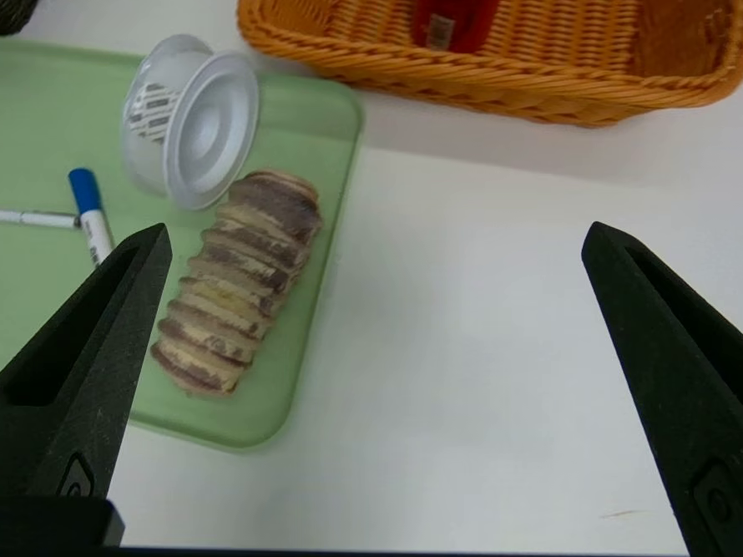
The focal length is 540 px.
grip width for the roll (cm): 6.6
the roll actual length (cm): 15.1
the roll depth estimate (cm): 33.2
